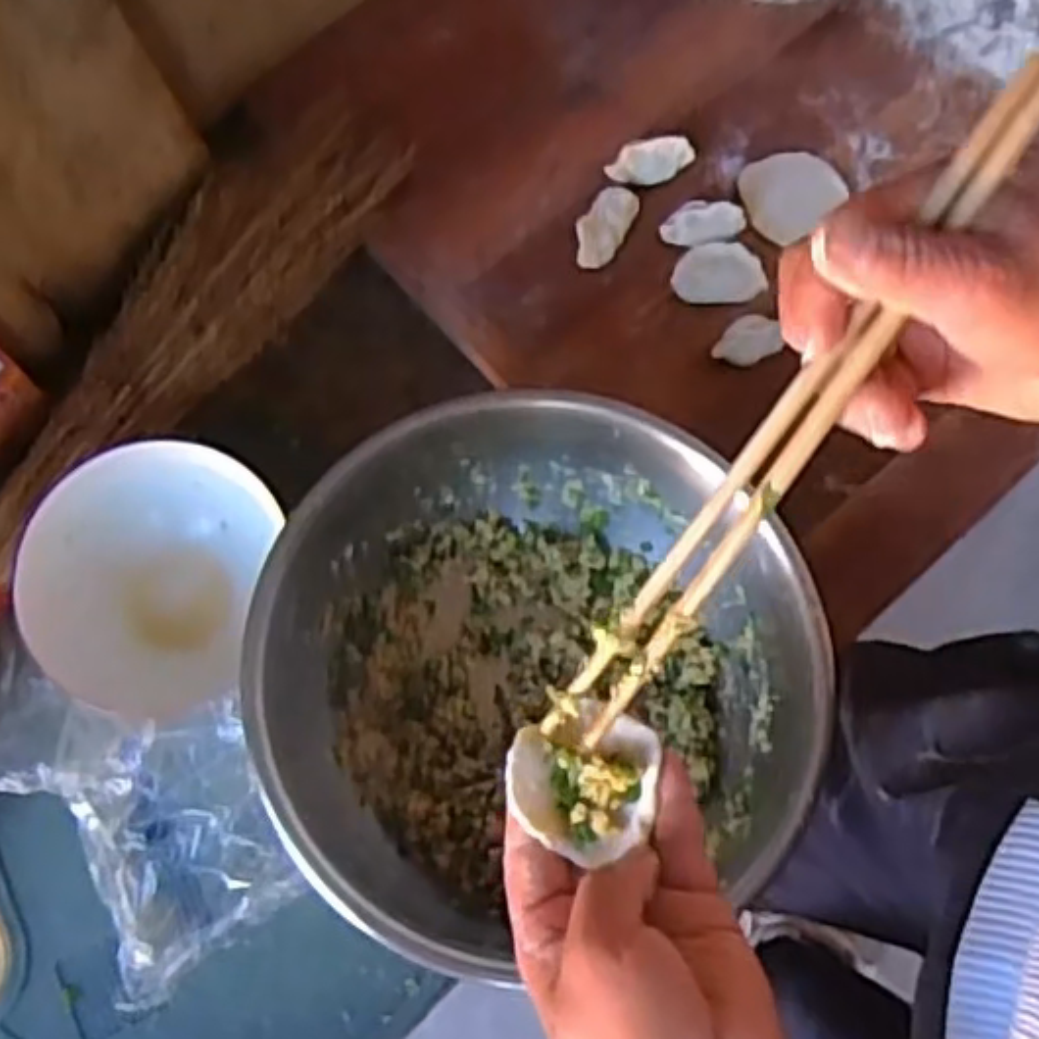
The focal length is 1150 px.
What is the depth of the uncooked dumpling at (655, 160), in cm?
68.1
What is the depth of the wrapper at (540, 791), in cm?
42.2
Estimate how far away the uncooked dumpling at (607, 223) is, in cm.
67.1
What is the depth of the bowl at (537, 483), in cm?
58.1
